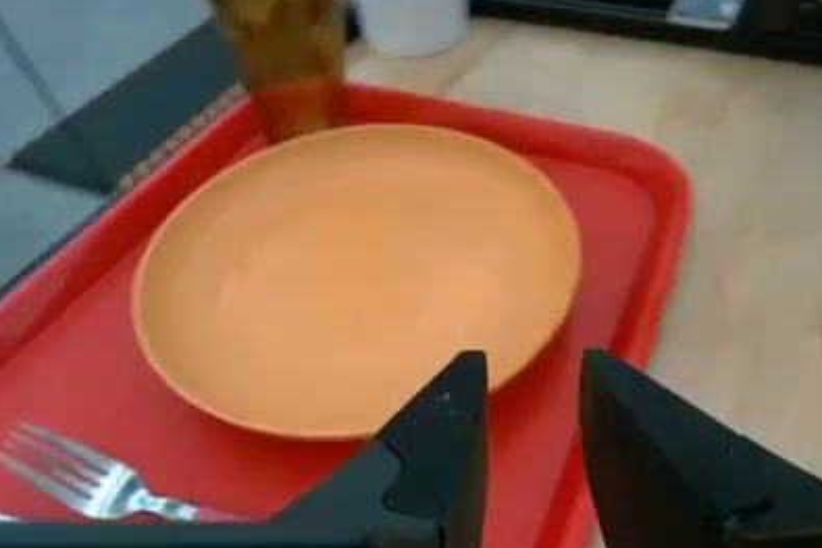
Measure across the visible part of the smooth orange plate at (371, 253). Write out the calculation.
Actual size: about 24.5 cm
Edges: (146, 354), (565, 202)
Apparent size = sqrt((565 - 146)^2 + (354 - 202)^2) = 446 px
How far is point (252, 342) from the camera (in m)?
0.383
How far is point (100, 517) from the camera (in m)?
0.311
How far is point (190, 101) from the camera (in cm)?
212.3
